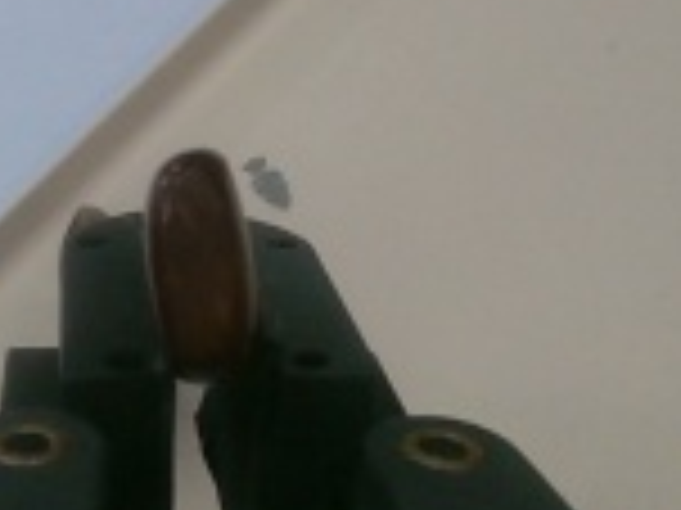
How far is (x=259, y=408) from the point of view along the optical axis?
9.0 cm

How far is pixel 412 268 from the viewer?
0.761 feet

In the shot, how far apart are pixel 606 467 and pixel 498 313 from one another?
0.040m

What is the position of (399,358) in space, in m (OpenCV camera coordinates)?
(0.012, 0.023, 0.218)

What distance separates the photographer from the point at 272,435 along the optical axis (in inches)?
3.40

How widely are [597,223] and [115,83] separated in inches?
5.71

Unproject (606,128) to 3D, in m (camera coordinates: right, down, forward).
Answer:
(0.059, -0.029, 0.248)

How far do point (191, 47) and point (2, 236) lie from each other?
0.078 metres

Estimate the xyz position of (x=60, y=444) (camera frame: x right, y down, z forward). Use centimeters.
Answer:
(-2.2, 1.5, 7.4)

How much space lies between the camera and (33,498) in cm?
6.7

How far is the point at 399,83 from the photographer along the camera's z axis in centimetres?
26.8

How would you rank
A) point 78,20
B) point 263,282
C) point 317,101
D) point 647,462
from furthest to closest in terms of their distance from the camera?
point 78,20 > point 317,101 > point 647,462 > point 263,282

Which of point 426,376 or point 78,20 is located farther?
point 78,20

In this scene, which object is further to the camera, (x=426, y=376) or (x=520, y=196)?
(x=520, y=196)

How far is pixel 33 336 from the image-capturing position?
236 millimetres

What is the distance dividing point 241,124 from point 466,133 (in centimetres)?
5.8

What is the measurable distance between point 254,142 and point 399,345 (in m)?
0.075

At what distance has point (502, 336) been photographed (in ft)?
0.716

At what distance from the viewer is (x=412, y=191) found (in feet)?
0.807

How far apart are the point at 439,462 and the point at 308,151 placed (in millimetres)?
184

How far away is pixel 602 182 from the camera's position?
9.40 inches

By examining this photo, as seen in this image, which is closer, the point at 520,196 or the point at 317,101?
the point at 520,196

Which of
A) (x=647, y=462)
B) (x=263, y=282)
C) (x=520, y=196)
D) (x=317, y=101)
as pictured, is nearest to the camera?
(x=263, y=282)
